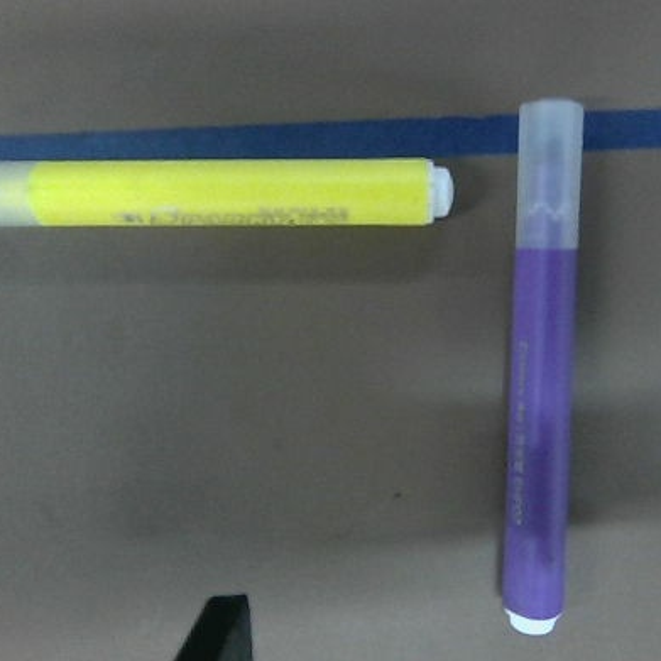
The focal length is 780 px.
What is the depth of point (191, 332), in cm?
19.5
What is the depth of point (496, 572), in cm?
20.4
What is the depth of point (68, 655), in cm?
20.2
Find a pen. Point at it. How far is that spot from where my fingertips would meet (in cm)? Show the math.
Where the fingertips would meet: at (485, 608), depth ≈ 16.0 cm
Pen: at (550, 122), depth ≈ 18.2 cm
Ahead = object depth - fingertip depth = 18.2 - 16.0 = 2.2 cm
Right of the fingertips ≈ 1.7 cm
Down from the fingertips ≈ -10.5 cm
Distance = sqrt(ahead^2 + right^2 + down^2) = sqrt(2.2^2 + 1.7^2 + (-10.5)^2) = 10.9 cm
